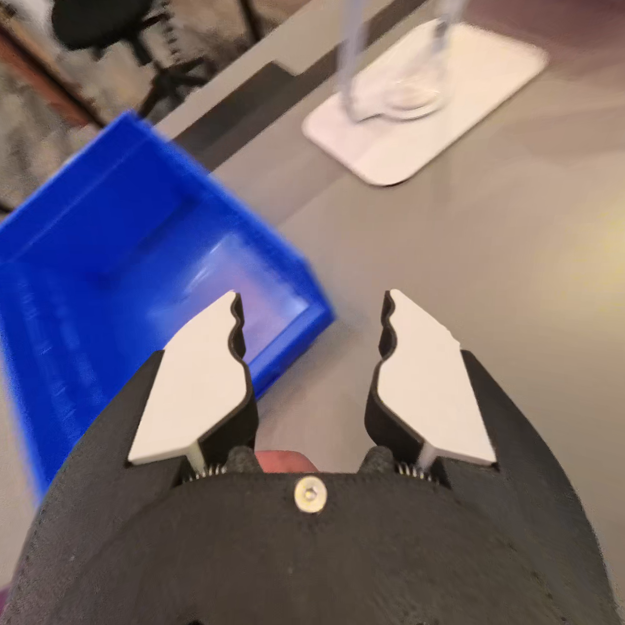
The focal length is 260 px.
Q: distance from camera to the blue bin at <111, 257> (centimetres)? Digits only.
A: 34.4
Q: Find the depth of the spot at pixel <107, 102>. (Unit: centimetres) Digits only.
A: 195.2
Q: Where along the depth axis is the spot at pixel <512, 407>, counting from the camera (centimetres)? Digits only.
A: 6.9
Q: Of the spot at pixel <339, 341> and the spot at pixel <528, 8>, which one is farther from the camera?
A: spot at pixel <528, 8>
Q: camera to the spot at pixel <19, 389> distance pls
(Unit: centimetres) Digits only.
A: 19.1
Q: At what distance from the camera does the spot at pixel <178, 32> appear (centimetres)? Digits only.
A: 203.3
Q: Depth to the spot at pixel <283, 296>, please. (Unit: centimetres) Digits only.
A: 27.0
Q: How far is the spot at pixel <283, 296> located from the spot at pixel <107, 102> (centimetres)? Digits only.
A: 273.2
